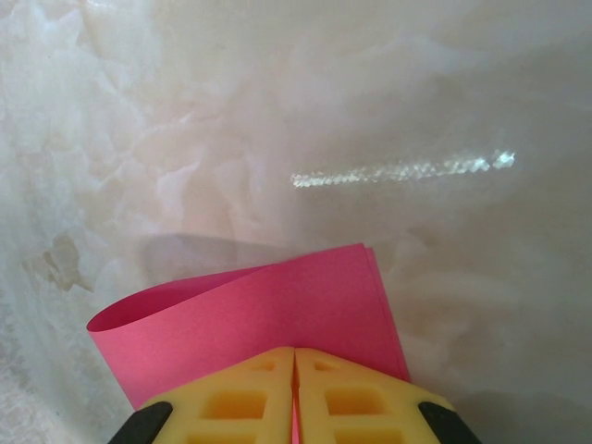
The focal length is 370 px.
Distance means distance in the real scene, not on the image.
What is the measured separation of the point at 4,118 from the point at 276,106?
0.516ft

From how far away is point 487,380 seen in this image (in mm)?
67

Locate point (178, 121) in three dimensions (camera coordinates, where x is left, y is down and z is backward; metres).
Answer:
(0.032, -0.028, -0.098)

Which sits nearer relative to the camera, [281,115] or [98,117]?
[281,115]

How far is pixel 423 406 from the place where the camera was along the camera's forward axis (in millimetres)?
62

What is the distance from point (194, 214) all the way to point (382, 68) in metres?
0.064

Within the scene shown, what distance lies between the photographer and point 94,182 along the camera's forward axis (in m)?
0.132

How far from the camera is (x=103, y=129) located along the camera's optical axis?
12.0 cm

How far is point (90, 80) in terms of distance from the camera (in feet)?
0.386

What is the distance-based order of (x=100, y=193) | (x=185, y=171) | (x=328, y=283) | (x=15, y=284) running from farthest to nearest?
(x=15, y=284) → (x=100, y=193) → (x=185, y=171) → (x=328, y=283)

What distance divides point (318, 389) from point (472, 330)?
3.0 cm

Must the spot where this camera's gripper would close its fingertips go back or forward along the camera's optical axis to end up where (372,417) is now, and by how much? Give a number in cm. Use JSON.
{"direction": "back", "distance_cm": 3.4}

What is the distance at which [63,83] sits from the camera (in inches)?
5.03

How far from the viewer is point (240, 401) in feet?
0.232

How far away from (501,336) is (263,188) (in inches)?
2.25

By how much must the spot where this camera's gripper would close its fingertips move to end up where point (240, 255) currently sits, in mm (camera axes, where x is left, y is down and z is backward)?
(16, -27, -3)

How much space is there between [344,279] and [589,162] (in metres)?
0.047

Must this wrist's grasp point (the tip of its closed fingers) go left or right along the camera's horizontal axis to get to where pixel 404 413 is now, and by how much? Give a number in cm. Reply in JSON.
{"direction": "right", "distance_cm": 1.7}

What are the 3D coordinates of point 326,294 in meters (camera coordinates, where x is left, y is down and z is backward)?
(-0.007, 0.015, -0.082)

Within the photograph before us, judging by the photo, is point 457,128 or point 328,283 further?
point 328,283

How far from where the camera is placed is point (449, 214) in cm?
6.4

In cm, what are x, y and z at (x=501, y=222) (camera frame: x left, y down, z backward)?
(-3.4, -0.1, -6.0)

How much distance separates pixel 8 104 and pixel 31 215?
0.050m

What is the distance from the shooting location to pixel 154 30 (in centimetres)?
9.5

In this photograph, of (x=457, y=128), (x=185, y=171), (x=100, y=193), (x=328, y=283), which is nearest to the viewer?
(x=457, y=128)

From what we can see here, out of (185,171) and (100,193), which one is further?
(100,193)

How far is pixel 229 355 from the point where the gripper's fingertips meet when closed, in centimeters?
1.9
